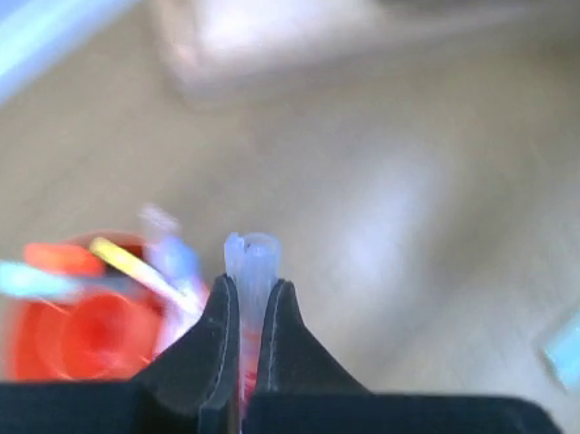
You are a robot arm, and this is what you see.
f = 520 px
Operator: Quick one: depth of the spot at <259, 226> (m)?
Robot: About 0.471 m.
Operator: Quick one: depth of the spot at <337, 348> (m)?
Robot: About 0.435 m.
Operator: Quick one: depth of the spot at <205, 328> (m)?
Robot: About 0.104 m.
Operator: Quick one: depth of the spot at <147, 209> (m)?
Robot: About 0.481 m.
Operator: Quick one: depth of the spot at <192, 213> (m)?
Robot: About 0.478 m.
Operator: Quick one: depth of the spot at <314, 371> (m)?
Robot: About 0.082 m.
